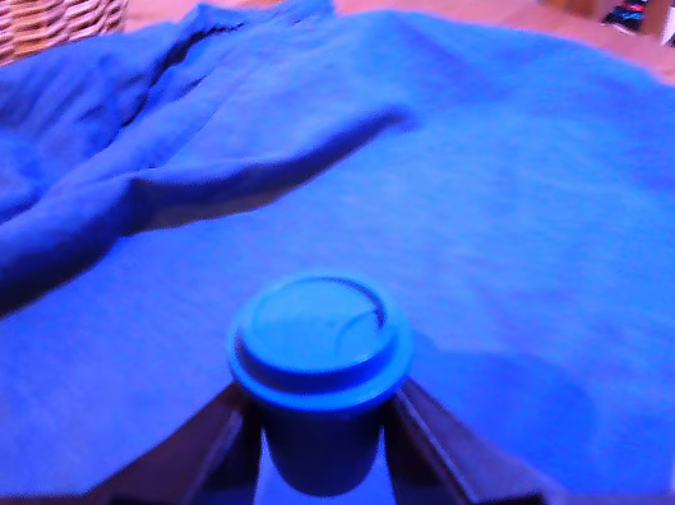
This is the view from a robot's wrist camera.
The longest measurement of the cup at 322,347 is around four centimetres.
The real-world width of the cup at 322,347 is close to three centimetres.
